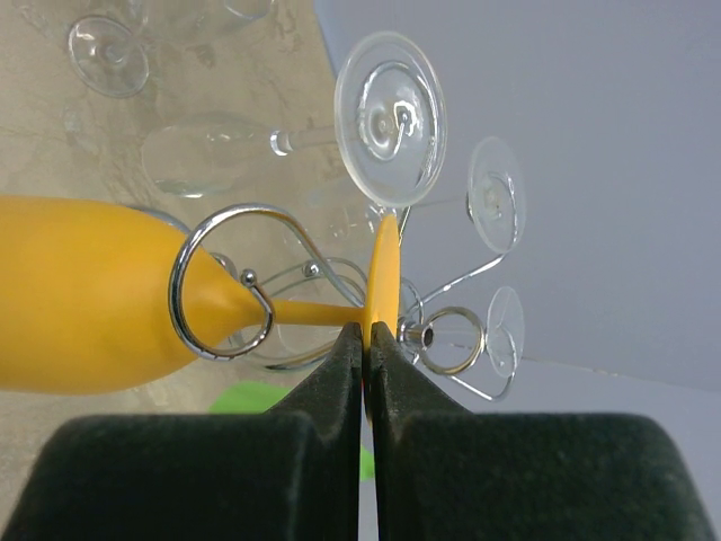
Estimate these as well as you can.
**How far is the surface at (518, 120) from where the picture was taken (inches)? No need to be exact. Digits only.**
21

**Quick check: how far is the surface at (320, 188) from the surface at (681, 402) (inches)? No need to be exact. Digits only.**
22

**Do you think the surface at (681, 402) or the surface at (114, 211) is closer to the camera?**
surface at (114, 211)

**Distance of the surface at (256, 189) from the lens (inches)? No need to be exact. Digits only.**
21

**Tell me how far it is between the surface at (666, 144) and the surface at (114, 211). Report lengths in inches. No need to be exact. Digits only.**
20

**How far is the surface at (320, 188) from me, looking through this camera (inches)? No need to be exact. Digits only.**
24

